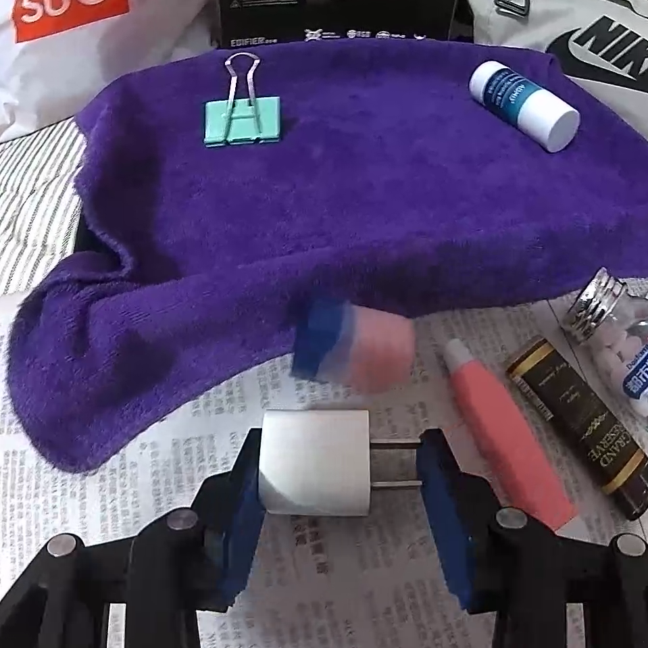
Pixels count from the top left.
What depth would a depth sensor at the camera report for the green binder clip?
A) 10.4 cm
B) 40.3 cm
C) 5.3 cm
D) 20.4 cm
D) 20.4 cm
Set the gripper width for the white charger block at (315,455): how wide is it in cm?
2.8 cm
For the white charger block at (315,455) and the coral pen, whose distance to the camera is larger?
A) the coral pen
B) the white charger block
A) the coral pen
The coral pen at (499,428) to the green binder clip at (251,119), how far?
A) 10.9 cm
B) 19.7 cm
B) 19.7 cm
